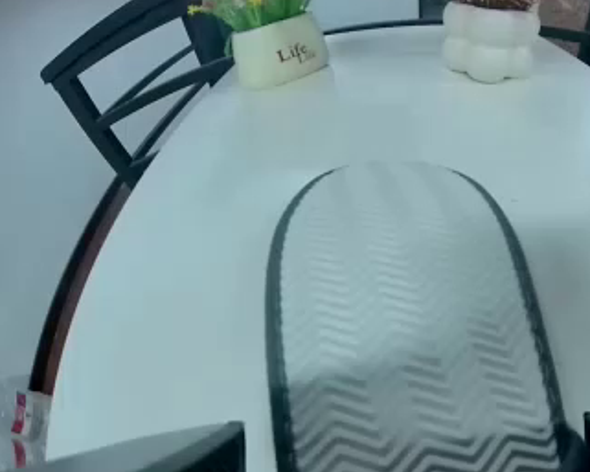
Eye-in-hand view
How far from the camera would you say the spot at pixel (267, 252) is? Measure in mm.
178
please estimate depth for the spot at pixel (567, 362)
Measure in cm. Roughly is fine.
7
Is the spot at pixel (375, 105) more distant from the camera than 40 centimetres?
No.
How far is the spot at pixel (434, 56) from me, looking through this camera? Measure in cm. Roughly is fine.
31
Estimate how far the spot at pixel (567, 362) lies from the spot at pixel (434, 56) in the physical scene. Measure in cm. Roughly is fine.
38
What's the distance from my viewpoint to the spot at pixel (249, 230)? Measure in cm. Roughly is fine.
20
